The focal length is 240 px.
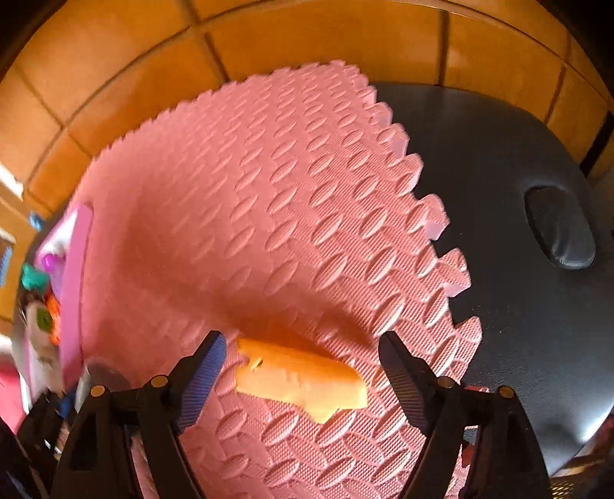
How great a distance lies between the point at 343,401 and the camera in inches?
3.63

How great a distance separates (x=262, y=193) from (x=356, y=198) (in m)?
0.073

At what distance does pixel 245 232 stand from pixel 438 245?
0.136m

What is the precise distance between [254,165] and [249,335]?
14.4 centimetres

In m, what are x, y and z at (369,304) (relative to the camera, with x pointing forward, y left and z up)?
(0.133, -0.040, -0.021)

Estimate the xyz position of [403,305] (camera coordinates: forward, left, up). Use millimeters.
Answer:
(129, -59, -22)

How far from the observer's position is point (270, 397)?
0.101 meters

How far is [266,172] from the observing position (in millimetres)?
188

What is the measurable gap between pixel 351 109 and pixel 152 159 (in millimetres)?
255

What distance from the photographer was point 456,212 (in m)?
0.145

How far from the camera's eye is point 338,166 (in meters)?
0.177

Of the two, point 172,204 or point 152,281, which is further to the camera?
point 172,204

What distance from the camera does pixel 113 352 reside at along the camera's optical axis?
0.501 ft

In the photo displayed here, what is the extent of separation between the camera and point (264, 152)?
0.199 m

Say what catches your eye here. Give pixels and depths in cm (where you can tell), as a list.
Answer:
- tray (75, 288)
- mat (269, 211): 17.1 cm

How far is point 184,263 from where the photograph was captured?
6.69 inches

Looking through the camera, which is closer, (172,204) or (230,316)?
(230,316)

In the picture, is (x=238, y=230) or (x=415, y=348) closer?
(x=415, y=348)
